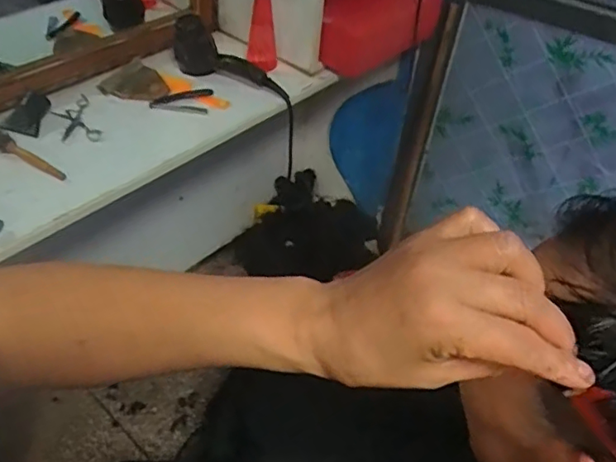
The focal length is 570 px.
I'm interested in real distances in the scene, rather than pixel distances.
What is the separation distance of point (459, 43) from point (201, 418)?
3.769 feet

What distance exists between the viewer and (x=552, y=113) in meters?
1.45

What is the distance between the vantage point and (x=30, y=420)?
4.416 ft

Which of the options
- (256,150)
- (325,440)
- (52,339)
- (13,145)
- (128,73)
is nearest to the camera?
(52,339)

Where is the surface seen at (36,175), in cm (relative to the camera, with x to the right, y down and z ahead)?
(-47.1, -9.6, 96.5)

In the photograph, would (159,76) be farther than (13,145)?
Yes

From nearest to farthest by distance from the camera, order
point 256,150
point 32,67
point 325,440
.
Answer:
point 325,440, point 32,67, point 256,150

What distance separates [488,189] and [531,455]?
1364mm

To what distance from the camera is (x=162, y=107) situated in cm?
112.8

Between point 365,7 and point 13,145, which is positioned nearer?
point 13,145

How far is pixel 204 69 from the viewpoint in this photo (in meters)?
1.21

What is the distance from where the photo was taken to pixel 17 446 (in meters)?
1.31

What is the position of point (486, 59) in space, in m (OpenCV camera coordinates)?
(0.448, -0.434, 1.463)

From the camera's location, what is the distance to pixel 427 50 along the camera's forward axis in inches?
57.80

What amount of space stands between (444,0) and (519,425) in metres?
1.23

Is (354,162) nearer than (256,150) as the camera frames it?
No

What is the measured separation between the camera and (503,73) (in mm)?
1471

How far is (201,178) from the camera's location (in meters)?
1.58

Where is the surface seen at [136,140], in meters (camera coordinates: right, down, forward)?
(-0.325, -0.172, 1.064)

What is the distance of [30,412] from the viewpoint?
1.35 metres

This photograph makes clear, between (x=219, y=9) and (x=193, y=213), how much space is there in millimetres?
599

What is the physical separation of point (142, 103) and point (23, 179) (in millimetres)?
286

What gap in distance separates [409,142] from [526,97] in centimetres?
33.2
